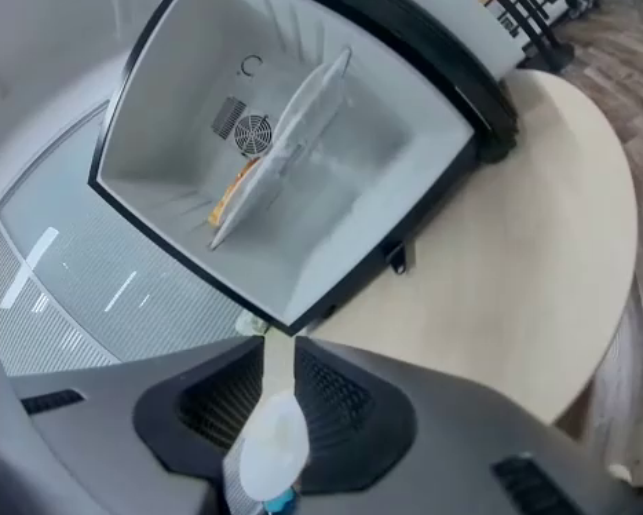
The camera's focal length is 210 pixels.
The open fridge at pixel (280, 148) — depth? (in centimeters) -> approximately 24.8 centimeters
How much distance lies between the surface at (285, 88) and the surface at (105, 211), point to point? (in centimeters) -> approximately 111.7 centimeters
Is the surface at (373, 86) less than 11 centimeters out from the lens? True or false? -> false
